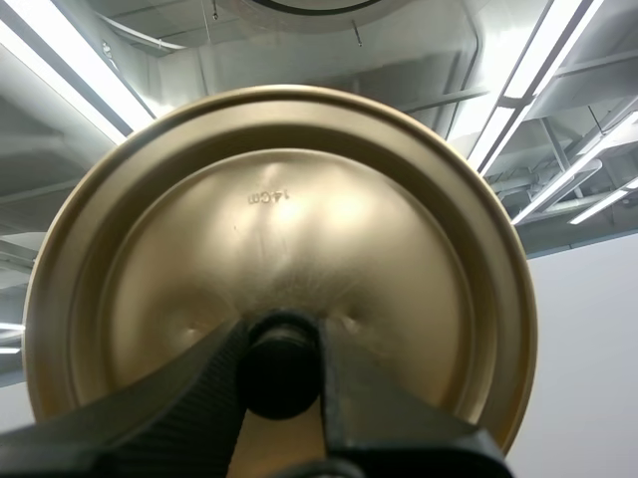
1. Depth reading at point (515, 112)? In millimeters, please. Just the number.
2060
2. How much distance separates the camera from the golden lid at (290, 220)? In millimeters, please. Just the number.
143
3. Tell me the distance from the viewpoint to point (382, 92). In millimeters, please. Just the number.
1947
